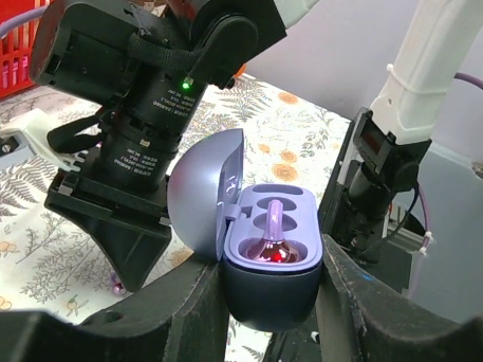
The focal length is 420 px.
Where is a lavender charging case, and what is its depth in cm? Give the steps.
Location: (218, 219)
Edges: (196, 143), (310, 310)
Size in the image = sqrt((310 - 196)^2 + (310 - 143)^2) = 202 px
Physical size: about 5.4 cm
Distance = focal length * physical size / size in the image = 420 * 5.4 / 202 = 11.2 cm
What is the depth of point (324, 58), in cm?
77.9
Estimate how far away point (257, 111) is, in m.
0.702
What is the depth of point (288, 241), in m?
0.113
